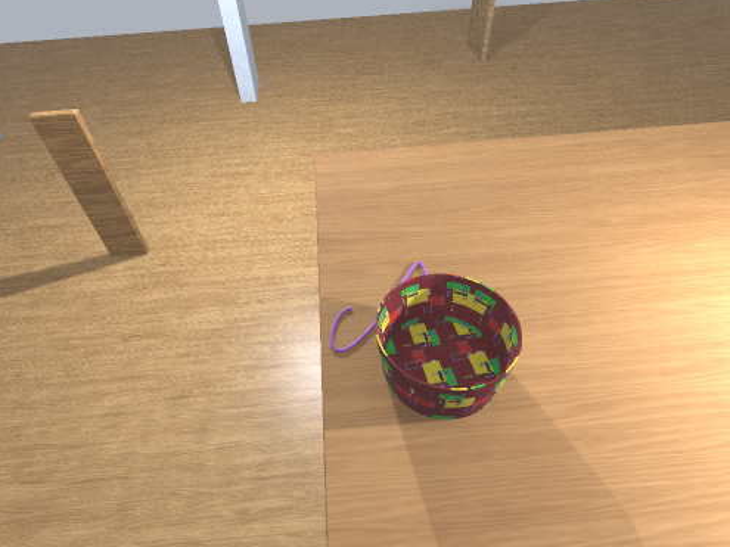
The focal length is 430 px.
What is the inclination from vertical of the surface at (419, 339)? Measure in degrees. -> about 90°
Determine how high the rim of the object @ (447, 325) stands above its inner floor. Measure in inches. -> about 3 in
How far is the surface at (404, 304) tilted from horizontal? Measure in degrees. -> about 83°
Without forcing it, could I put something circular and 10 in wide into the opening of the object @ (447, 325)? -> no
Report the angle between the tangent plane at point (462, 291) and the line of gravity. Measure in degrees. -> about 6°
